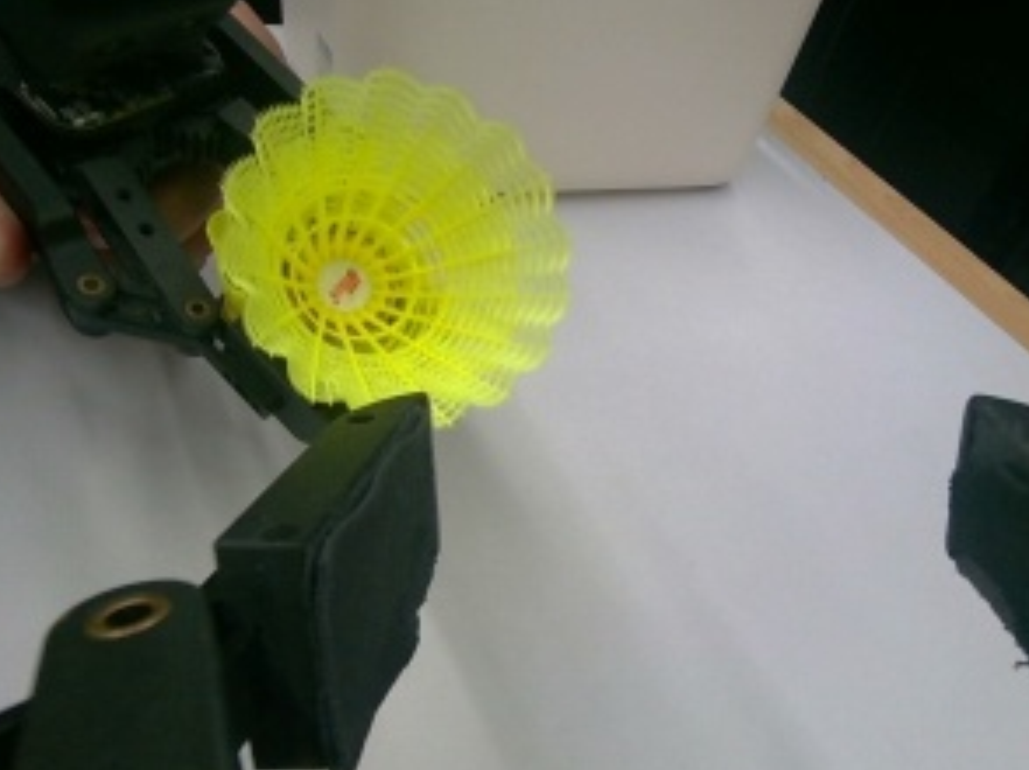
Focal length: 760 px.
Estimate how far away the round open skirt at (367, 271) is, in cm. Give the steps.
Physical span ≈ 6.7 cm
Endpoints: (280, 360), (510, 129)
Span in the image = √((510 - 280)² + (360 - 129)²) = 326 px
Distance from the camera = focal length × physical span / span in the image = 760 × 6.7 / 326 = 15.6 cm
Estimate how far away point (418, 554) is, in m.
0.09
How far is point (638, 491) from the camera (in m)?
0.28
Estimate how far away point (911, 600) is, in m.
0.28
